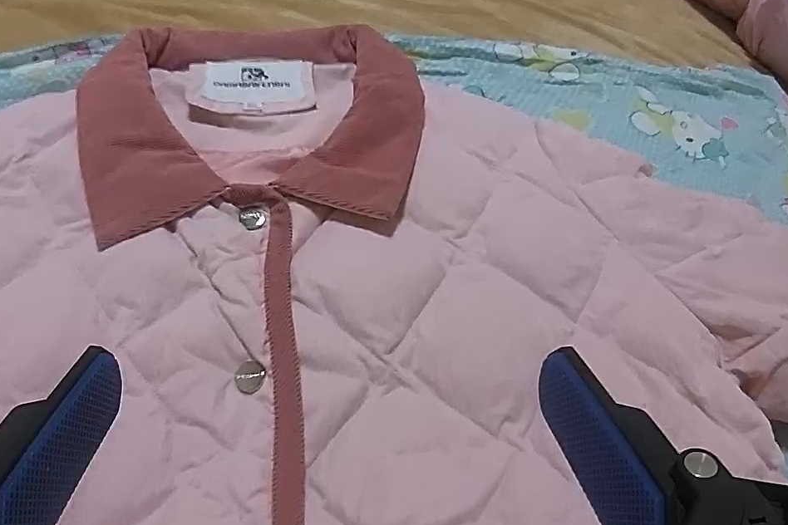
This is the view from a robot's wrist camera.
Query: longest dimension the white label
Answer in inches.
Result: Estimated 3.0 inches.
Query: How far are the light blue cartoon-print blanket seen at (721,129) and the white label seen at (245,84) from each other? Answer in inches.
Result: About 18.0 inches, straight-line.
Query: What depth would a depth sensor at the camera report for the pink quilted jacket seen at (393,245)? Answer in inches.
Result: Estimated at 10.3 inches.
